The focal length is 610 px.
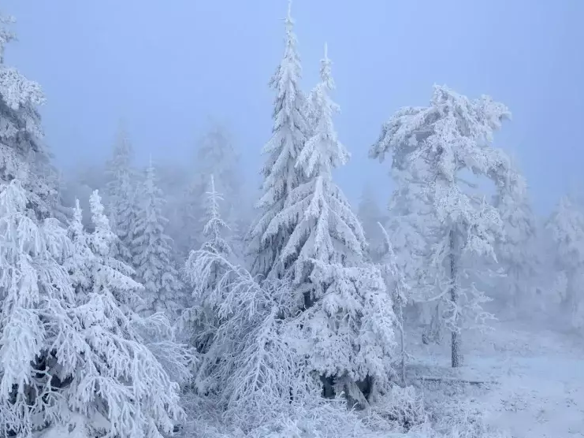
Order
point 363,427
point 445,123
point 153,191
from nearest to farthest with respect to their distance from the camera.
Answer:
point 363,427
point 445,123
point 153,191

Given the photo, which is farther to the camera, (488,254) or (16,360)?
(488,254)

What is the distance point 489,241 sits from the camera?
26.9 m

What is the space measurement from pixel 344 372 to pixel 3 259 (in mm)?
10761

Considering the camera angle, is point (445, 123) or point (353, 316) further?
point (445, 123)

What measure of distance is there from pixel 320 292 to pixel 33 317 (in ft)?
30.1

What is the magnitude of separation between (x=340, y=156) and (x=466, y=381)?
10900 millimetres

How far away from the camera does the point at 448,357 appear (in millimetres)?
30010

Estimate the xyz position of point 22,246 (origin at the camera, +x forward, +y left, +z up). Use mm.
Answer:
(12995, 5875, -596)

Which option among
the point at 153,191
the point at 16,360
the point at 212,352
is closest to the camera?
the point at 16,360

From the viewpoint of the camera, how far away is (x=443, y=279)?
1067 inches

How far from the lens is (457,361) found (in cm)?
2661

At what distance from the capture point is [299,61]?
19050mm

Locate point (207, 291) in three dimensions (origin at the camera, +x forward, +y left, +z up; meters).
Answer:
(20.38, 2.83, -2.41)

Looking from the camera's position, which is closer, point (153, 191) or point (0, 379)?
point (0, 379)

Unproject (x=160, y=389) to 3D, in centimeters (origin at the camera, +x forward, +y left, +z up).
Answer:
(1377, 298, -386)

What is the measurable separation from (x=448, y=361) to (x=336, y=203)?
1282 centimetres

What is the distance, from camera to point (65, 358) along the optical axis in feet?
42.7

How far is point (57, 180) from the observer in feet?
81.1

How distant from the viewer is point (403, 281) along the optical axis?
2124cm

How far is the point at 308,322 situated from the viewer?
18.7 m

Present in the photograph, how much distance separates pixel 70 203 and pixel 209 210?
1047 inches

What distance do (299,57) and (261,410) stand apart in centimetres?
1048
